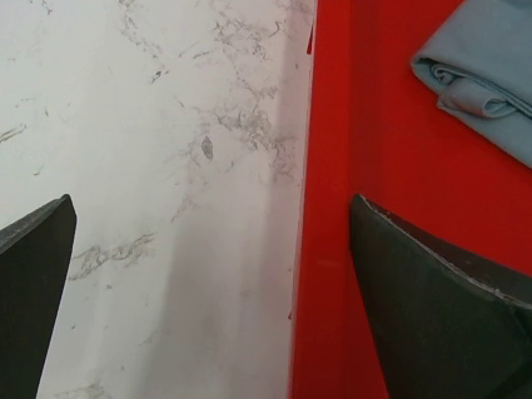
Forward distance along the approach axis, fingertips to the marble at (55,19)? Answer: 17.0 centimeters.
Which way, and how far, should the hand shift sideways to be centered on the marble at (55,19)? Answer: 9.4 centimeters to the left.
